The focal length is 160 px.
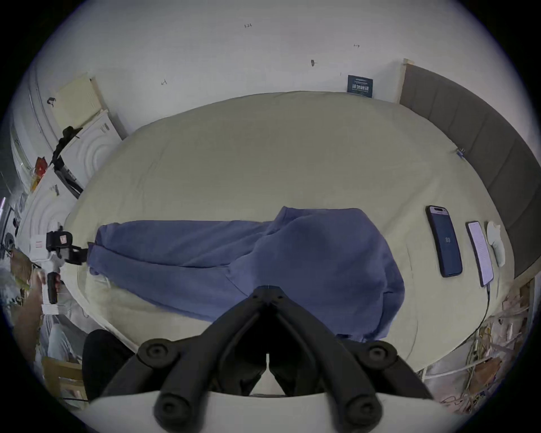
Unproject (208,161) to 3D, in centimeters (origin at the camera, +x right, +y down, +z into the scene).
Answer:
(-16.0, -14.3, 37.9)

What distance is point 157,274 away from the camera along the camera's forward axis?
0.202 meters

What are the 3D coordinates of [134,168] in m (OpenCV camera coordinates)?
(-0.528, -0.187, 0.455)

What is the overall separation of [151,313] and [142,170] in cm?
48.0

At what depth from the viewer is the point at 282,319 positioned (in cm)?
7.0

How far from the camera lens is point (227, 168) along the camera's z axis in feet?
1.144

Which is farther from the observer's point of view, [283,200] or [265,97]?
[265,97]

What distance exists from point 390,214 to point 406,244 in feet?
0.200

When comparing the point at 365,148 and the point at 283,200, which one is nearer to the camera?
the point at 283,200

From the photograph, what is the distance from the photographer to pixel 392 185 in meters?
0.269

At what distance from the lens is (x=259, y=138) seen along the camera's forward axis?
0.410 meters

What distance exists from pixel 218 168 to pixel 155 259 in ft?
0.785

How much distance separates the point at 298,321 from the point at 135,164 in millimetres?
747

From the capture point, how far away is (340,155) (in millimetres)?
333

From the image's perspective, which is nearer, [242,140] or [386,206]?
[386,206]

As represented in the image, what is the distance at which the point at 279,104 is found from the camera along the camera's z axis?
587mm

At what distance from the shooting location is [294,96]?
66.2 cm

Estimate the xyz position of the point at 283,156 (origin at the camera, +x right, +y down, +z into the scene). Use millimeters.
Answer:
(29, -138, 350)

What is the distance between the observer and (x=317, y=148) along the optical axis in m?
0.356

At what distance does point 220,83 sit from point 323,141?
2.886 feet

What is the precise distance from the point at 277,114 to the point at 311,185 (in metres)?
0.383

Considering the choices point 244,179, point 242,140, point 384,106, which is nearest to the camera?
point 244,179

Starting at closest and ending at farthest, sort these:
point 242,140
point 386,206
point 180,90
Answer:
point 386,206
point 242,140
point 180,90
